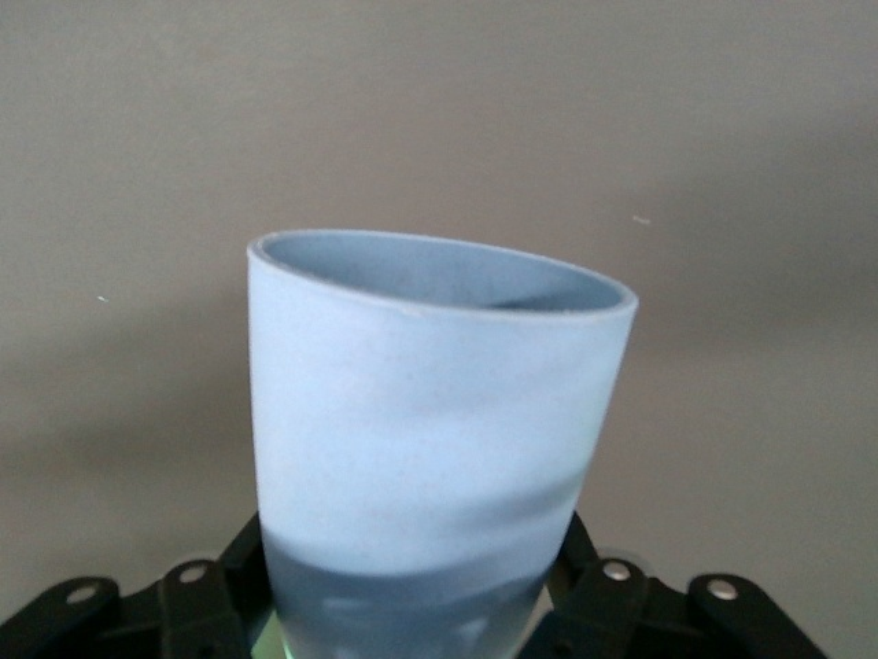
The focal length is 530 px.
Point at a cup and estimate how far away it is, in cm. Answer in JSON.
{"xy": [434, 374], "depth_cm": 8.0}
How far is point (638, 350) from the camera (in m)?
0.385
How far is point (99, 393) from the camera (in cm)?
46.2
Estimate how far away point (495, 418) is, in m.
0.085
